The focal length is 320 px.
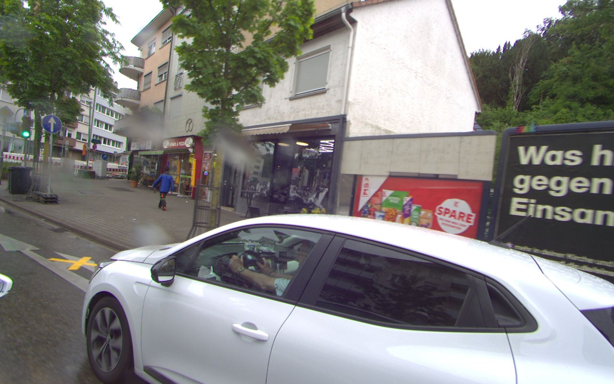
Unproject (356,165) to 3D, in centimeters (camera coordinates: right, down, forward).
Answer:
(143, -99, 940)

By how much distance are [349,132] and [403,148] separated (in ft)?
7.35

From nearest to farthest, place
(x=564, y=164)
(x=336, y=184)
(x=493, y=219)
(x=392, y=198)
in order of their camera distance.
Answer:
(x=564, y=164) → (x=493, y=219) → (x=392, y=198) → (x=336, y=184)

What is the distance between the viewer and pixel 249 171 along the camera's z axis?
46.0ft

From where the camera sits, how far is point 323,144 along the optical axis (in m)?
14.5

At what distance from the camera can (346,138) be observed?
999cm

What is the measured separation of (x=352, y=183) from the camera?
9599mm

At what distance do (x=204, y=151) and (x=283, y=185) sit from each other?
812 cm

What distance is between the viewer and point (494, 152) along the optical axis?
6.51 m

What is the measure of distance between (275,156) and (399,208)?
616 cm

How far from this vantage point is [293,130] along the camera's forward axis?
39.1ft

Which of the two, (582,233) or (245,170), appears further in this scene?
(245,170)

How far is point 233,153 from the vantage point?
15.7m

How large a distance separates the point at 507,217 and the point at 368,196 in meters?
3.59

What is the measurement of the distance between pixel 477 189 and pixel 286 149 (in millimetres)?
10748

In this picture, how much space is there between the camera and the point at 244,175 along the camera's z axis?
46.8 feet

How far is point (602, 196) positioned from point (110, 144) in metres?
71.2

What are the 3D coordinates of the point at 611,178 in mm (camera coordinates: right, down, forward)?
(4970, -346, 5175)

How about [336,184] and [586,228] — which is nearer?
[586,228]

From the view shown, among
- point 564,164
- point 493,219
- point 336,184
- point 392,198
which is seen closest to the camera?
point 564,164

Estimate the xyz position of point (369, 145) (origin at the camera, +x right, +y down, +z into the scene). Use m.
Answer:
(1.76, -1.53, 9.13)

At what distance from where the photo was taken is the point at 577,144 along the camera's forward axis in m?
5.56

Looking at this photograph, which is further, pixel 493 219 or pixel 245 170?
pixel 245 170
